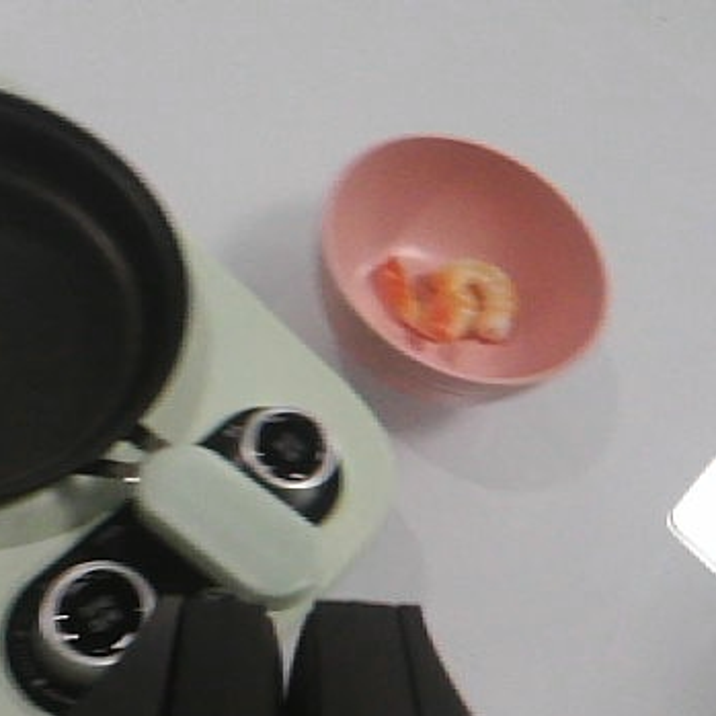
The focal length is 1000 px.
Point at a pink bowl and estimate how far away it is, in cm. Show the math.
Position in the image: (423, 200)
Edge pixels: (326, 227), (606, 297)
Size in the image = √((606 − 326)² + (297 − 227)²) = 289 px
Real size ≈ 12.8 cm
Distance from the camera = focal length × real size / size in the image = 1000 × 12.8 / 289 = 44.3 cm
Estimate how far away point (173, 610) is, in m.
0.110
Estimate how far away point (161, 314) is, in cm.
36.2
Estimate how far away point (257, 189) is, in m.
0.502
